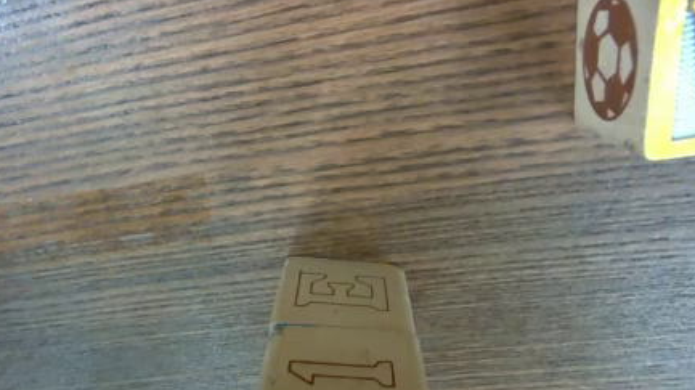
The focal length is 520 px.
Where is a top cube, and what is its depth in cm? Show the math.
Position in the image: (337, 294)
Opposite edges: (279, 291), (408, 297)
Size in pixels = √((408 - 279)² + (297 - 291)²) = 129 px
Real size ≈ 2.9 cm
Depth = focal length · real size / size in pixels = 520 · 2.9 / 129 = 11.7 cm
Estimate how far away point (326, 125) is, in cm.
11.7
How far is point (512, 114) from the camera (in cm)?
11.2
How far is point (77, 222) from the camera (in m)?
0.133
